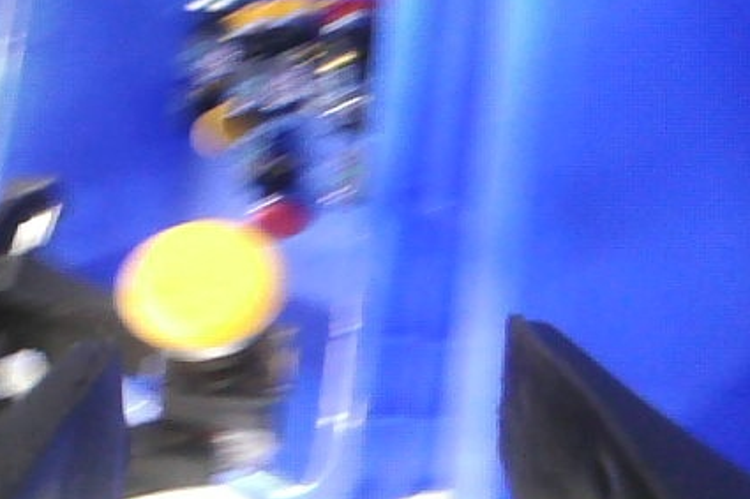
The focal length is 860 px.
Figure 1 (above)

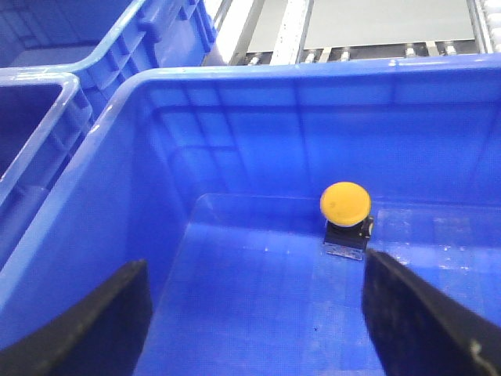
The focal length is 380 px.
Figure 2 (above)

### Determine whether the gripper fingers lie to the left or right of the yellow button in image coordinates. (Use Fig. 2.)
left

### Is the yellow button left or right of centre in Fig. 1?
left

